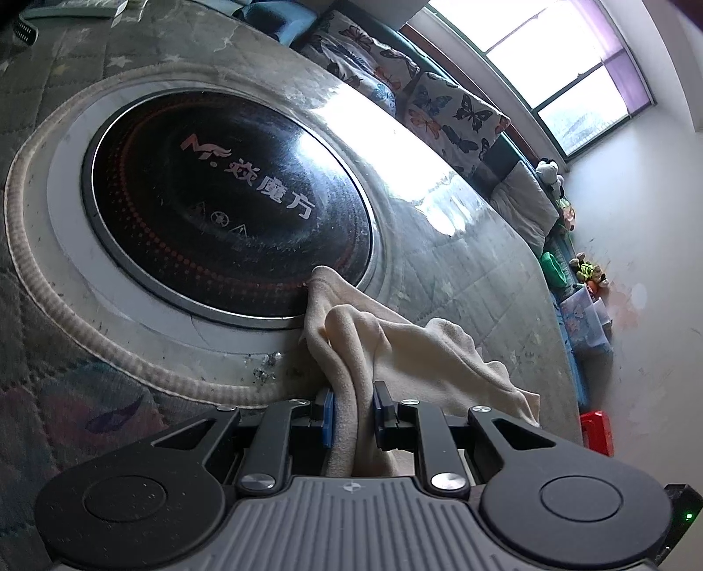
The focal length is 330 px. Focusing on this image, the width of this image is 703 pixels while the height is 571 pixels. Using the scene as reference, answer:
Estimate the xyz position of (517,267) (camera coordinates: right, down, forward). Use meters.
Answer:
(0.316, -0.079, 0.568)

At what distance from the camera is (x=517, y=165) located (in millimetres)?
1932

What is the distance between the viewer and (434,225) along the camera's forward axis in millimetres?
398

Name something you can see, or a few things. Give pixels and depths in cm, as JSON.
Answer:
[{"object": "round black hob", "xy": [229, 207], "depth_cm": 21.8}]

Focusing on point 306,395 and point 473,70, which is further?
point 473,70

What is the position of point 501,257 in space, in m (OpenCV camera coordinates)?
(0.263, -0.091, 0.529)

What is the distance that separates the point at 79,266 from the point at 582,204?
3.273 metres

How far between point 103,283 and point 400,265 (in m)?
0.248

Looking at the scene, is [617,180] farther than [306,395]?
Yes

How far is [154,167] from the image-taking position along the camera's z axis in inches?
7.43

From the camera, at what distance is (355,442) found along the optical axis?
0.142 m

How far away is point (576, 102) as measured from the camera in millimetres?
2078

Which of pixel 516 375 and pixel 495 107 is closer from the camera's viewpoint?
pixel 516 375

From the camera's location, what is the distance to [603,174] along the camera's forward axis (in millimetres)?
2187

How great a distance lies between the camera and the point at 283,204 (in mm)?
251

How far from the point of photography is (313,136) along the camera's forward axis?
32.7 centimetres

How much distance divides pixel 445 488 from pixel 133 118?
1.000ft

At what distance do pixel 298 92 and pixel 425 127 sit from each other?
1603mm
